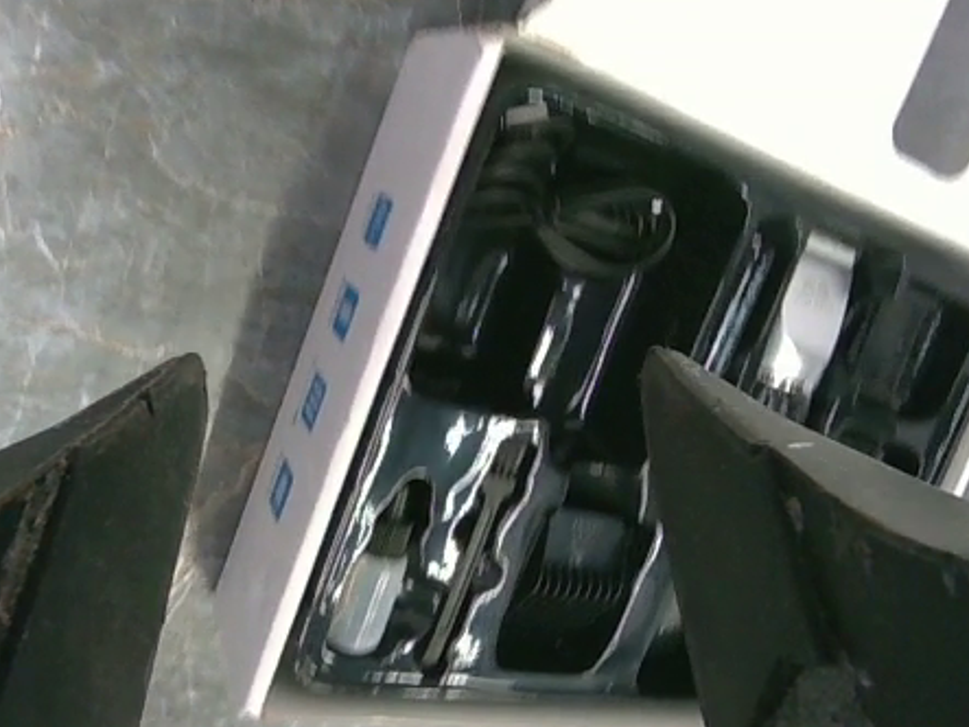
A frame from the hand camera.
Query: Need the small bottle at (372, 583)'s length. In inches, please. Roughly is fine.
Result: 2 in
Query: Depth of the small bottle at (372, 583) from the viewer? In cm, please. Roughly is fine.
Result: 26 cm
